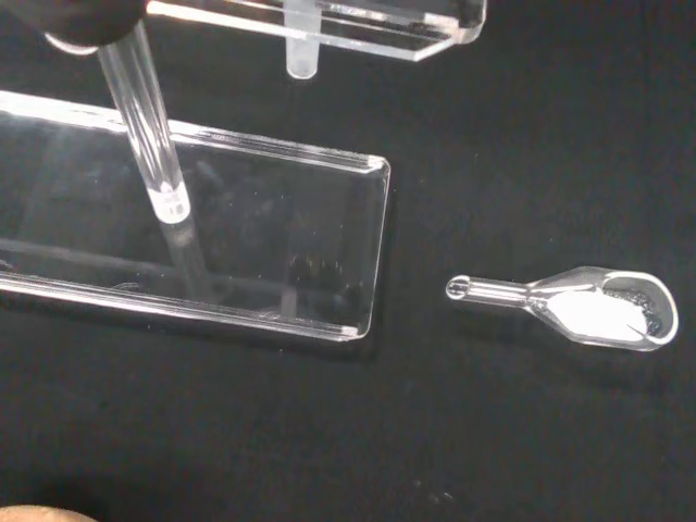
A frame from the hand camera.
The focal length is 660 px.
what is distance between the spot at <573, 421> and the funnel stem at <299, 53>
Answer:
approximately 202 millimeters
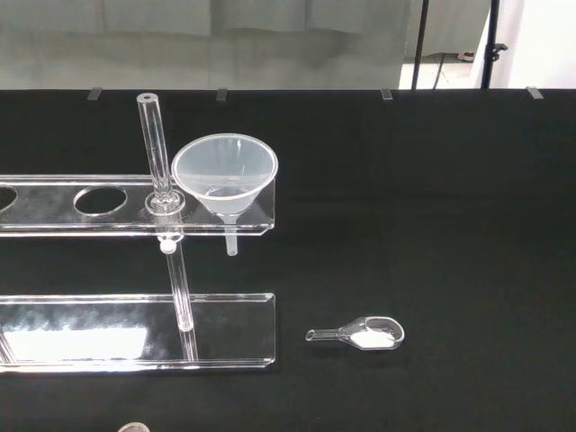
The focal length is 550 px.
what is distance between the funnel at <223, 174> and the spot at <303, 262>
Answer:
approximately 230 millimeters
